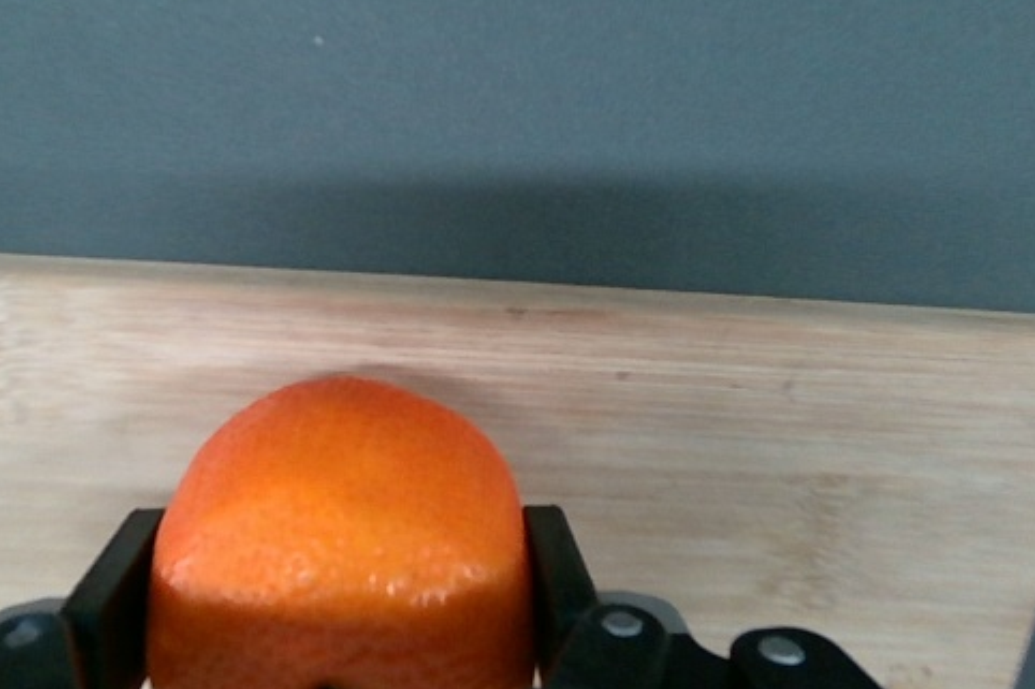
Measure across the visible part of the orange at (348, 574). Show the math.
Physical size ≈ 6.0 cm
Endpoints: (153, 574), (527, 574)
Size in the image = 527 − 153 = 374 px
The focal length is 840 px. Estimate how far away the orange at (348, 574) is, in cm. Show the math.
Distance = focal length × physical size ÷ size in the image = 840 × 6.0 ÷ 374 = 13.5 cm
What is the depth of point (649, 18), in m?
0.169
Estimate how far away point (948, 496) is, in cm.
18.3
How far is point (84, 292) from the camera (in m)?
0.174
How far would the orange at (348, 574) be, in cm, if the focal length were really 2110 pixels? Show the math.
Distance = focal length × physical size ÷ size in the image = 2110 × 6.0 ÷ 374 = 33.9 cm
